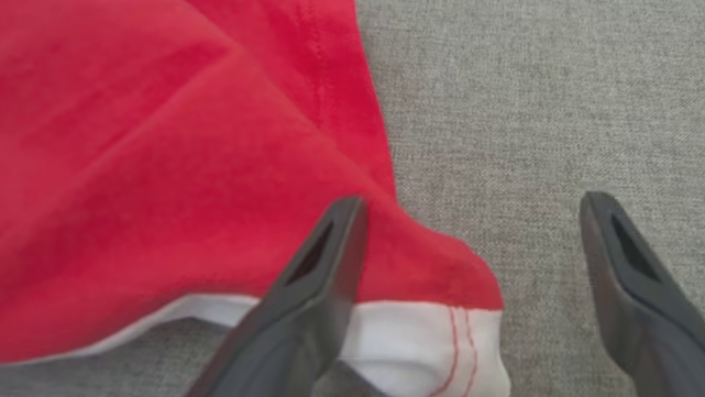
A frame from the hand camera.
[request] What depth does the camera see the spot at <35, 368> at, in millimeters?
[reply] 134
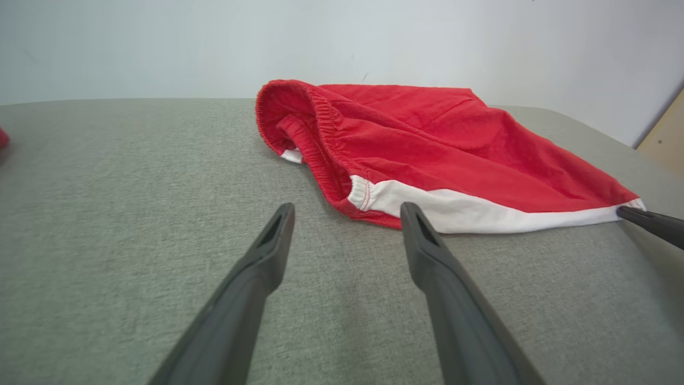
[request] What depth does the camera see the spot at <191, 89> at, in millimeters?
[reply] 485
